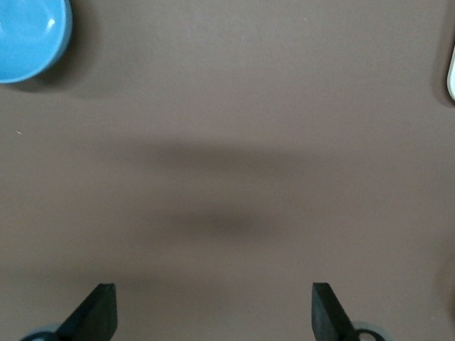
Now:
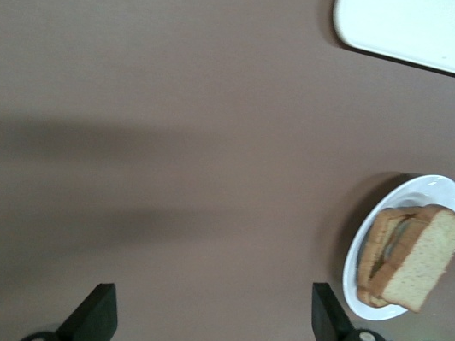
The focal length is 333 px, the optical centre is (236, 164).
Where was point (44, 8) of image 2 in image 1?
[225, 106]
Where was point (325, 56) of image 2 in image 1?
[437, 117]
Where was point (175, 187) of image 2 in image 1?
[304, 222]
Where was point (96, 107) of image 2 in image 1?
[251, 165]
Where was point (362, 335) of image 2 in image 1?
on the gripper
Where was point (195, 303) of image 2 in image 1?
hidden
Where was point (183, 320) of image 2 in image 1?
[308, 329]
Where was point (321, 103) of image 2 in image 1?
[434, 157]
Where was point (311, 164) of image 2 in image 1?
[427, 209]
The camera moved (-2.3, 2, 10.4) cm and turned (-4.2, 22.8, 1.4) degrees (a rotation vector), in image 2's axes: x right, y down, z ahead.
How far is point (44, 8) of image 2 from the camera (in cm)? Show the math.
In image 1: (225, 106)
Lens distortion: small
Without the rotation = (225, 106) rotated by (4.2, -22.8, -1.4) degrees = (79, 75)
Shift in y = 75 - 8 = 67 px
Pixels from centre = 75 - 164 = -89 px
Depth = (focal length * move down - pixels from centre * move ahead) / shift = (333 * 2 - (-89) * 10.4) / 67 = (666 - (-925.6)) / 67 = 1591.6 / 67 = 23.8 cm
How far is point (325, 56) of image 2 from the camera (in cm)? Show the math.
In image 1: (437, 117)
Lens distortion: small
Without the rotation = (437, 117) rotated by (4.2, -22.8, -1.4) degrees = (285, 97)
Shift in y = 97 - 56 = 41 px
Pixels from centre = 97 - 164 = -67 px
Depth = (focal length * move down - pixels from centre * move ahead) / shift = (333 * 2 - (-67) * 10.4) / 41 = (666 - (-696.8)) / 41 = 1362.8 / 41 = 33.2 cm
